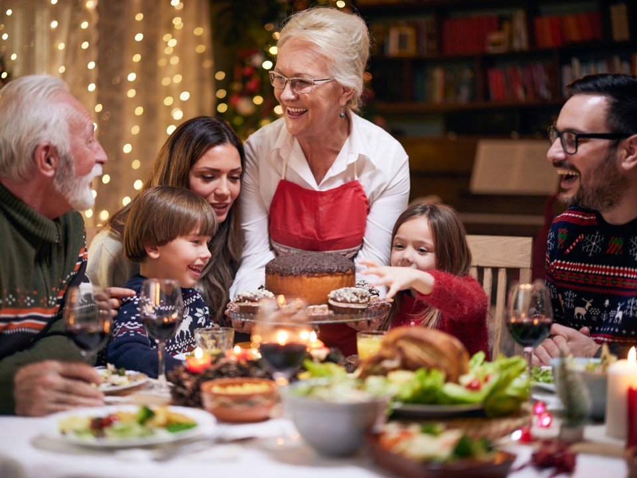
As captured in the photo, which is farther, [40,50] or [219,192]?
[40,50]

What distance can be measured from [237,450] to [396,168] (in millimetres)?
1850

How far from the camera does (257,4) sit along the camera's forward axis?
5375 millimetres

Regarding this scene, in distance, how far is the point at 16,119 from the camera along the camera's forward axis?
66.7 inches

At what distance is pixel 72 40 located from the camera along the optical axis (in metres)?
3.91

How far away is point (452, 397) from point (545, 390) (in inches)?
18.7

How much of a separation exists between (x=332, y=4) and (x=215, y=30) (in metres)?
1.00

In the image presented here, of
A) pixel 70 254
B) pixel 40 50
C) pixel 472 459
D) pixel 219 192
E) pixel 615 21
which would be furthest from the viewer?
pixel 615 21

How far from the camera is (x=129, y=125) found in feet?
15.1

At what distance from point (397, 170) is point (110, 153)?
84.9 inches

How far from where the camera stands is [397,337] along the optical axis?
1380mm

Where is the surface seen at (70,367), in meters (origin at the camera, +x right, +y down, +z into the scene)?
(-0.50, 0.26, 1.47)

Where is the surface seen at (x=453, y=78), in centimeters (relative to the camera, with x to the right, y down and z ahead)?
(120, -144, 655)

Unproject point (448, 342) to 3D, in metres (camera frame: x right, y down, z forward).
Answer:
(0.24, 0.19, 1.36)

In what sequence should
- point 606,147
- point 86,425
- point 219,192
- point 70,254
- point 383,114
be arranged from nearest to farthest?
1. point 86,425
2. point 70,254
3. point 606,147
4. point 219,192
5. point 383,114

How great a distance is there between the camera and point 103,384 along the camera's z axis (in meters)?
1.63

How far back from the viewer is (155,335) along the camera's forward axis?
5.33 ft

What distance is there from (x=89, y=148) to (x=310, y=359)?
0.76m

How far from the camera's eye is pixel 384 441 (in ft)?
3.80

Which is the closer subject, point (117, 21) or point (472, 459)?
point (472, 459)

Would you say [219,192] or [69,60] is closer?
[219,192]

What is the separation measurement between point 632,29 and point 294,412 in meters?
5.56

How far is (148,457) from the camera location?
1186mm
